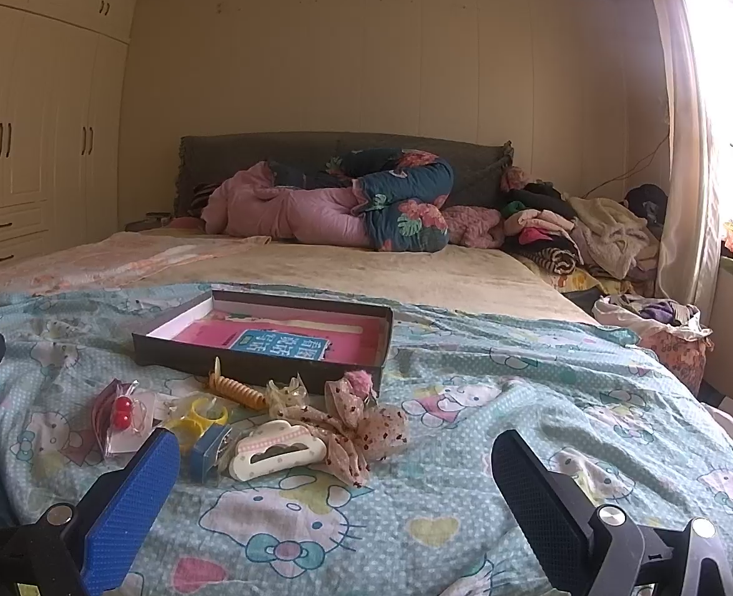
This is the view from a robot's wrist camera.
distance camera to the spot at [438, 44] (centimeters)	213.7
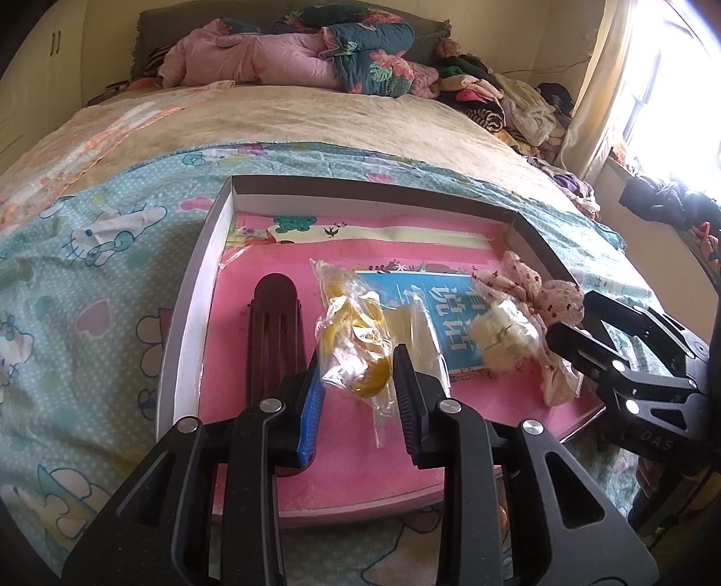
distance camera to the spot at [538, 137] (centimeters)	121.8
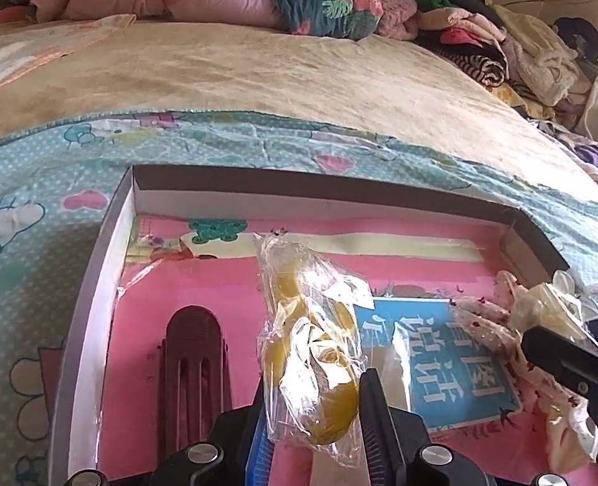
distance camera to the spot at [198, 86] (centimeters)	43.6
